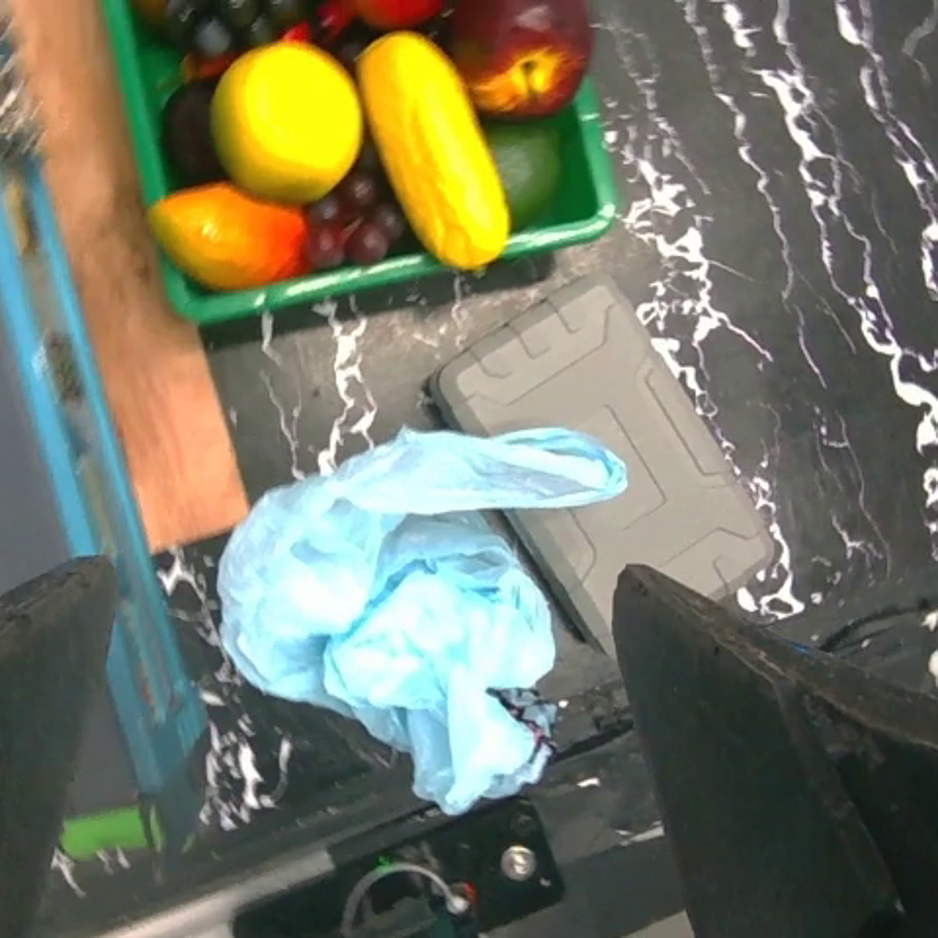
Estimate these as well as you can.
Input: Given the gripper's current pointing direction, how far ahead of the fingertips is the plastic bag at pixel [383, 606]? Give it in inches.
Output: 6.0
